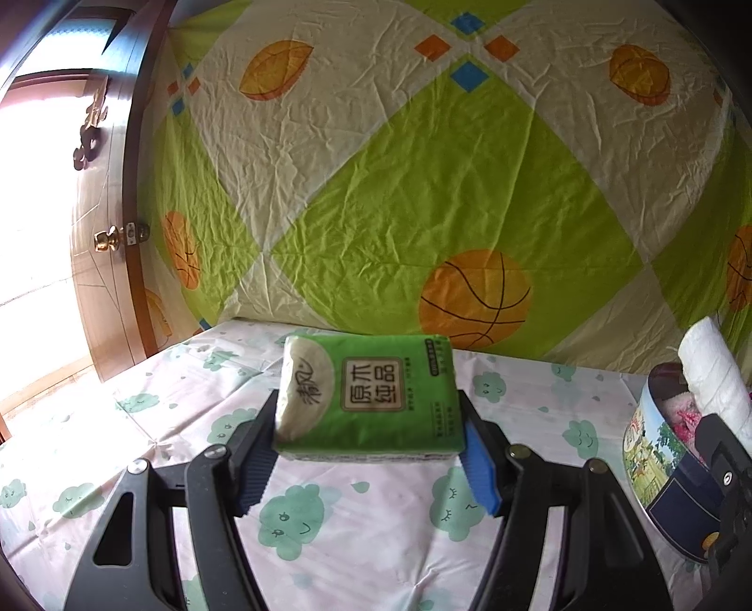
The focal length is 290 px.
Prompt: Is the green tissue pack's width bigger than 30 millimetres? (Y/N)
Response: Y

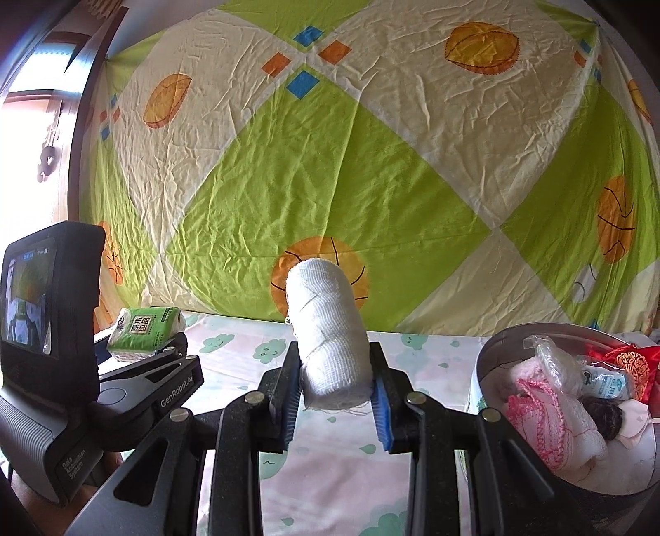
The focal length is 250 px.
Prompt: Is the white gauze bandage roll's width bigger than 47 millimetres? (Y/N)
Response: N

